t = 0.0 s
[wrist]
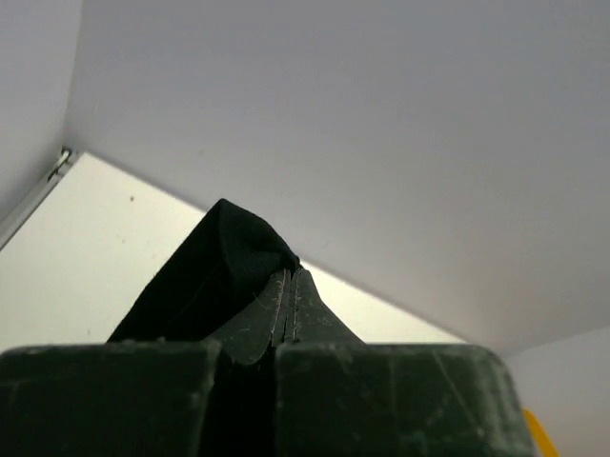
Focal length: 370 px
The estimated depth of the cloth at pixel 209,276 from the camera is 13.7 cm.
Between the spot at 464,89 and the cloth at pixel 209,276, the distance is 47.7 cm.
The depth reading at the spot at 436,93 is 50.0 cm.
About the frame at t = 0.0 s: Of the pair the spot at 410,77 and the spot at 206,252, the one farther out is the spot at 410,77.
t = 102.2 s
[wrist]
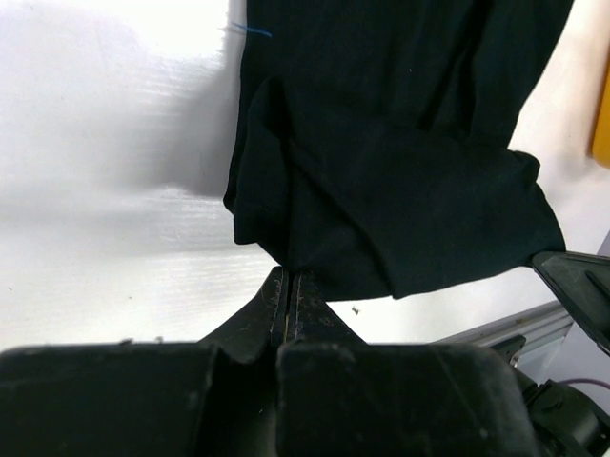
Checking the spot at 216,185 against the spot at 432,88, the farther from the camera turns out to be the spot at 432,88.
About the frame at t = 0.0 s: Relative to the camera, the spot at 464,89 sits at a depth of 49.0 cm.
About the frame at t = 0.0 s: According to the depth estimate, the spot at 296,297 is 10.9 cm from the camera.
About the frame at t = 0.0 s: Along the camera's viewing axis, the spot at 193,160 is 64.5 cm out.
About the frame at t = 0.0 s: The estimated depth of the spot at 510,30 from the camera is 42.8 cm.
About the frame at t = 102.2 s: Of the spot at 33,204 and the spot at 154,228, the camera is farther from the spot at 154,228.
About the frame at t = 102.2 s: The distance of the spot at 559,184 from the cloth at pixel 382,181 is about 31.8 cm.
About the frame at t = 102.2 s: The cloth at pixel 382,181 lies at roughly 21.3 cm from the camera.
